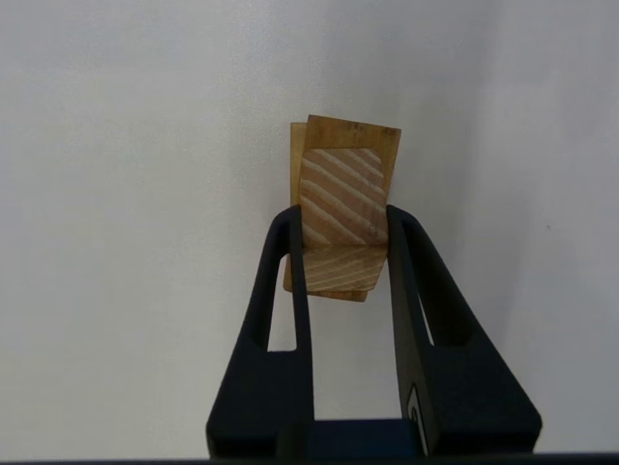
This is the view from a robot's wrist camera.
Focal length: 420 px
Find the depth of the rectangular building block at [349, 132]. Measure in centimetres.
Looks like 12.5 cm.
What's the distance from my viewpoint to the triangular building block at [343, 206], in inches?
It's 4.6 in away.
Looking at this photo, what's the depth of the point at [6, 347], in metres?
Around 0.197 m.
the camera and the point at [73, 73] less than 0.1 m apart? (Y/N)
N
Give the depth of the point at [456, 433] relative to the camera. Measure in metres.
Somewhere near 0.064 m.
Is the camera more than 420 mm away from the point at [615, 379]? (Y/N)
N
